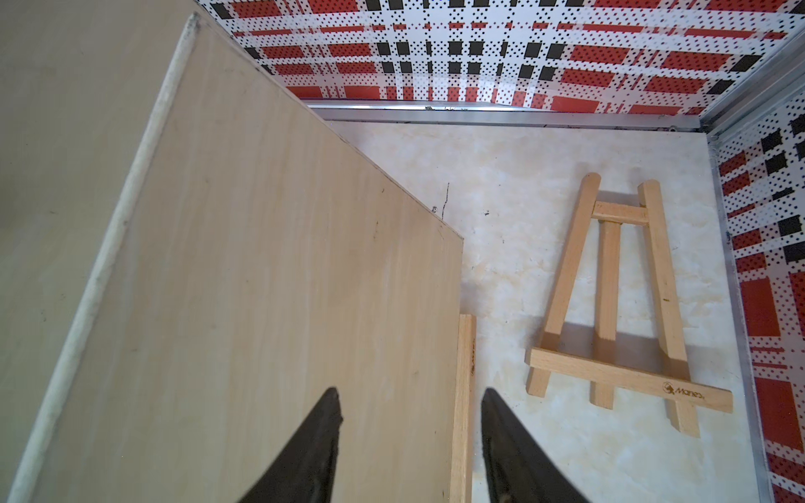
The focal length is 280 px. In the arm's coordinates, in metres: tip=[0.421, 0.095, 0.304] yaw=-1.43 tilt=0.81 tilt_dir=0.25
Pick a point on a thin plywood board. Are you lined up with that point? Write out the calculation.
Thin plywood board: at (283, 287)
Going straight down, the gripper lands at: (427, 373)
Offset right in the picture ≈ -0.067 m
Offset up in the picture ≈ 0.046 m
Picture right, in the arm's axes = (cos(yaw), sin(yaw)) = (cos(-1.43), sin(-1.43)) = (0.140, -0.990)
Picture up, in the arm's axes = (-sin(yaw), cos(yaw)) = (0.990, 0.140)
Move = offset right × picture right + offset up × picture up = -0.067 × (0.140, -0.990) + 0.046 × (0.990, 0.140) = (0.036, 0.073) m
New position = tip + move = (0.421, 0.095) + (0.036, 0.073) = (0.457, 0.168) m
Length of the move = √(0.036² + 0.073²) = 0.081 m
Lined up (within 0.02 m)? 0.081 ≥ 0.02, so no
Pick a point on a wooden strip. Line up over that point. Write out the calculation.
Wooden strip: at (689, 393)
Going straight down, the gripper lands at: (427, 373)
Offset right in the picture ≈ 0.264 m
Offset up in the picture ≈ -0.018 m
Picture right, in the arm's axes = (cos(yaw), sin(yaw)) = (cos(-1.43), sin(-1.43)) = (0.140, -0.990)
Picture up, in the arm's axes = (-sin(yaw), cos(yaw)) = (0.990, 0.140)
Move = offset right × picture right + offset up × picture up = 0.264 × (0.140, -0.990) + (-0.018) × (0.990, 0.140) = (0.019, -0.264) m
New position = tip + move = (0.421, 0.095) + (0.019, -0.264) = (0.440, -0.169) m
Length of the move = √(0.019² + (-0.264)²) = 0.265 m
Already lined up (within 0.02 m)? 0.265 ≥ 0.02, so no
